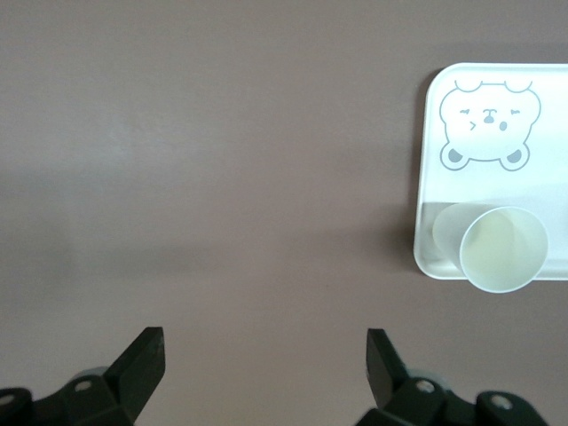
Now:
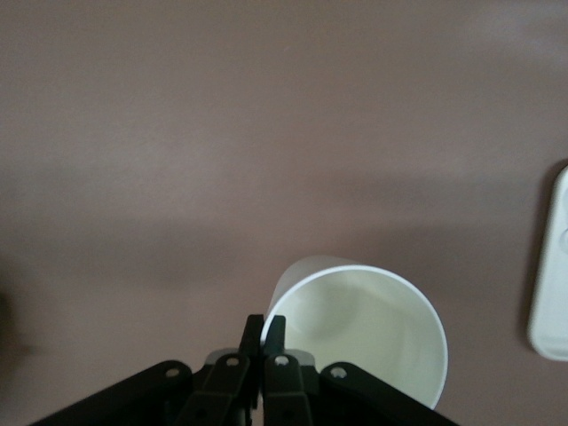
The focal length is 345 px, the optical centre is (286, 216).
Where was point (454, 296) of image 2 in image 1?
[336, 225]
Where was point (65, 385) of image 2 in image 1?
out of view
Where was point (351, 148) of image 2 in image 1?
[208, 78]
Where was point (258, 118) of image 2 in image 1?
[109, 56]
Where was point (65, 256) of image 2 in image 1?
out of view
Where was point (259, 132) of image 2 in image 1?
[112, 71]
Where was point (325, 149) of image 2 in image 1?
[181, 82]
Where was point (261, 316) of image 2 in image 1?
on the gripper
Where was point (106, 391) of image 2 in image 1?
on the gripper
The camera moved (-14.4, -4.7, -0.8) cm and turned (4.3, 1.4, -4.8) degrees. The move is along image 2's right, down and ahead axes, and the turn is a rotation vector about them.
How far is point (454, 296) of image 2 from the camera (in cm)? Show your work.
Match in image 1: (336, 225)
Lens distortion: small
With the camera's turn undone = (336, 225) rotated by (-4.3, -1.4, 4.8) degrees = (326, 255)
Disparity in x = 326 - 454 = -128 px
Pixels from centre = 326 - 286 = 40 px
Depth = (focal length * move right - pixels from centre * move ahead) / disparity = (345 * (-14.4) - 40 * (-0.8)) / (-128) = (-4968 - (-32)) / (-128) = -4936 / (-128) = 38.6 cm
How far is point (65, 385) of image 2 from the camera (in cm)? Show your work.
Match in image 1: out of view, so can't triangulate
Depth: about 39.0 cm
